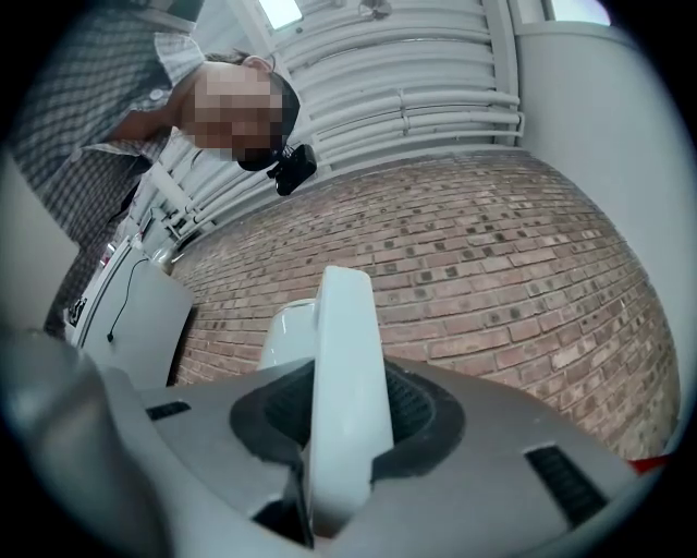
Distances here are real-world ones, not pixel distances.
Euclidean distance point 384,324 to point 196,281 = 1.51 m
point 257,237 to point 405,273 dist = 1.03 m
closest between point 405,273 and point 320,144 = point 405,273
point 376,281 ↔ point 320,144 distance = 1.17 m
point 384,324 camera distance = 0.48 m
